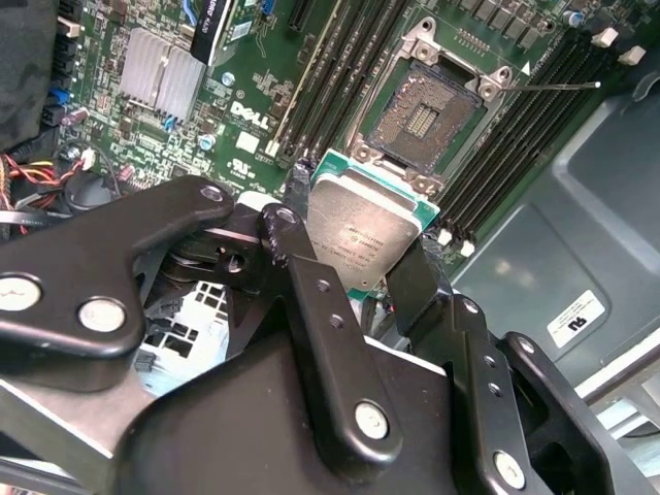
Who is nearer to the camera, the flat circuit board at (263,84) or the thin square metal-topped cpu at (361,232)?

The thin square metal-topped cpu sits closer.

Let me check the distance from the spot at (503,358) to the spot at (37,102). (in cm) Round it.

roughly 28 centimeters

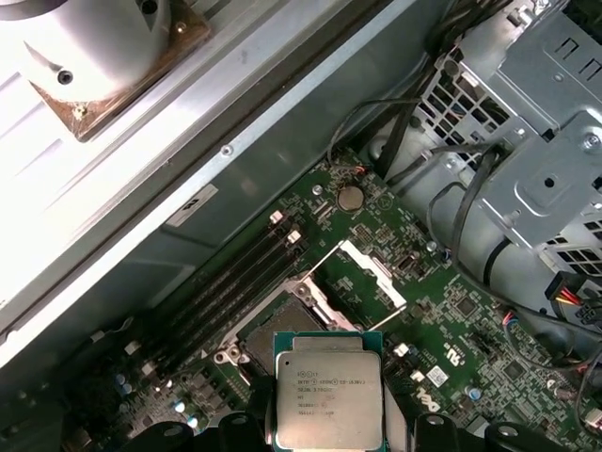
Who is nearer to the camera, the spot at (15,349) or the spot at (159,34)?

The spot at (15,349) sits closer.

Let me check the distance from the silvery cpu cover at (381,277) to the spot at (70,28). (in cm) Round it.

roughly 29 centimeters

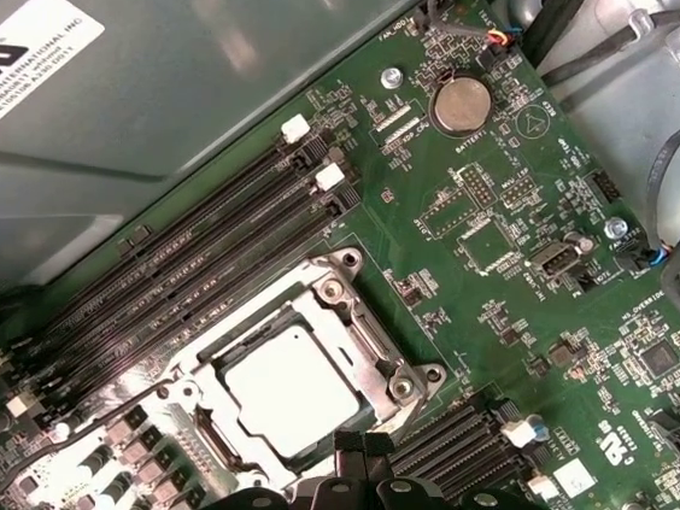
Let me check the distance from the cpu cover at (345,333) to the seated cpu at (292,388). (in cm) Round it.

roughly 3 centimeters

